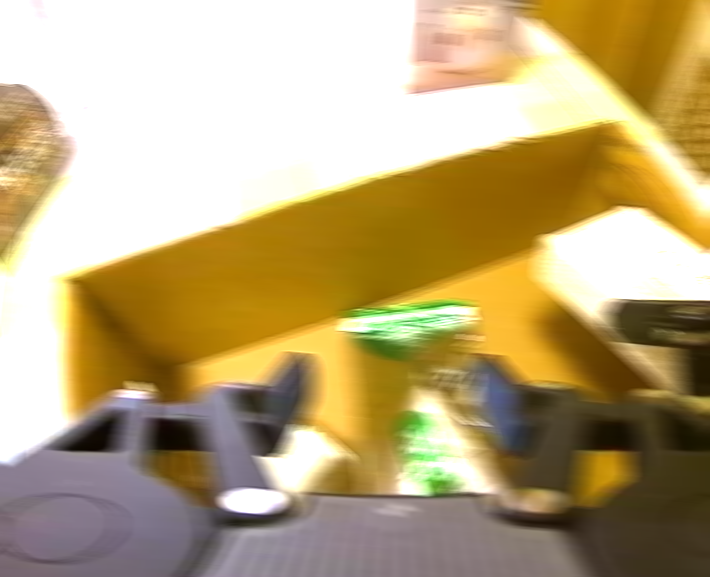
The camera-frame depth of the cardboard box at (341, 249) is 0.27 meters.
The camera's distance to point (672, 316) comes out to 0.15 meters.
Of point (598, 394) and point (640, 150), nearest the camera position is point (640, 150).
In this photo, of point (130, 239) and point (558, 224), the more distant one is point (130, 239).
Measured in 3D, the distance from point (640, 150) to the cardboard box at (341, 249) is 0.19 meters.
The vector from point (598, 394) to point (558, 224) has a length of 0.13 meters.
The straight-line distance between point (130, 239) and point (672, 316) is 0.40 meters.
